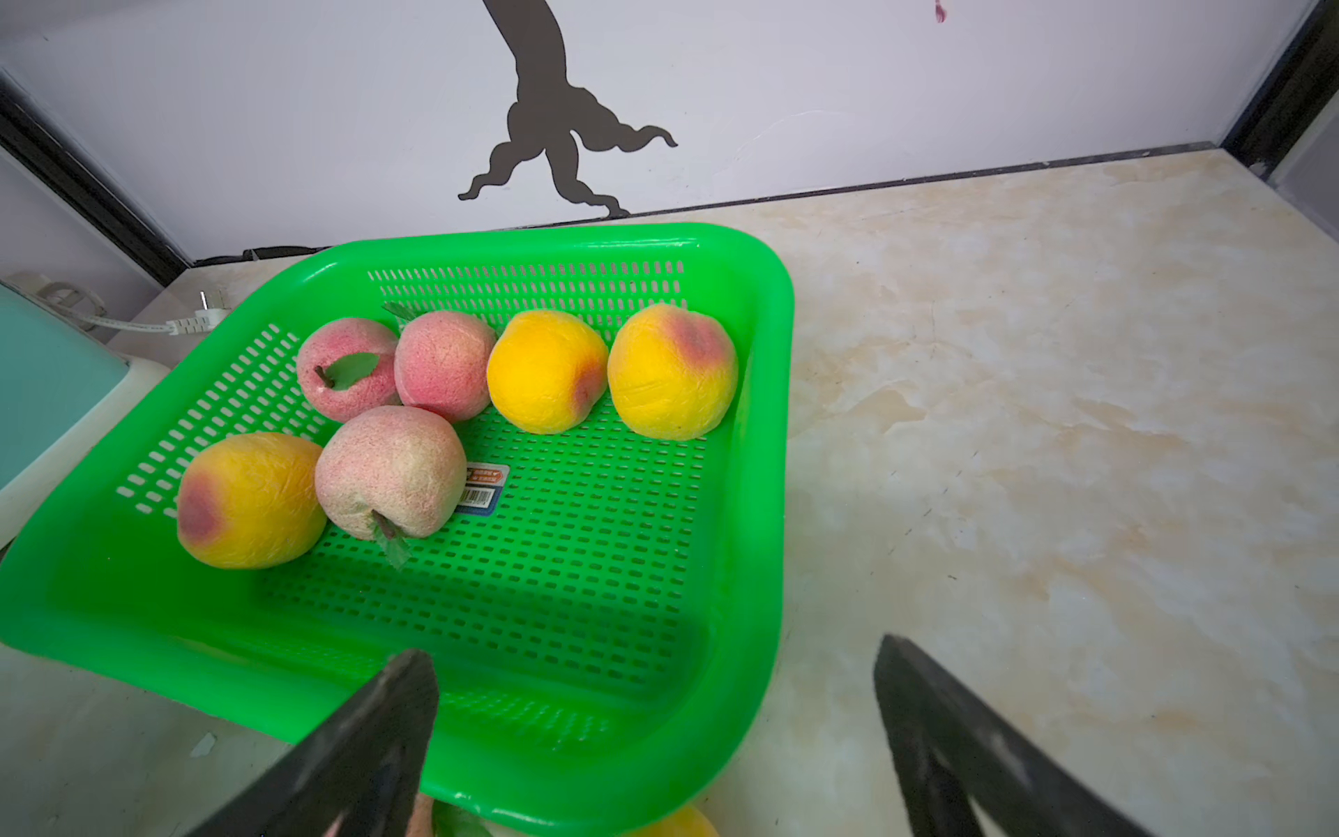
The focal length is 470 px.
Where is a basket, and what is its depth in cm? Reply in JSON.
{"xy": [588, 605], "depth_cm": 25.7}
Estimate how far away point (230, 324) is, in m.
0.316
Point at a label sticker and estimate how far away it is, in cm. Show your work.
Position in the image: (485, 478)
Endpoints: (476, 515), (489, 463)
Size in pixels = √((489 - 476)² + (515 - 463)²) = 54 px
True size ≈ 3.4 cm
Depth = focal length × true size / size in pixels = 470 × 3.4 / 54 = 29.6 cm
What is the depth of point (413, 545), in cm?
30.0
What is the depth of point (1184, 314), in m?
0.300
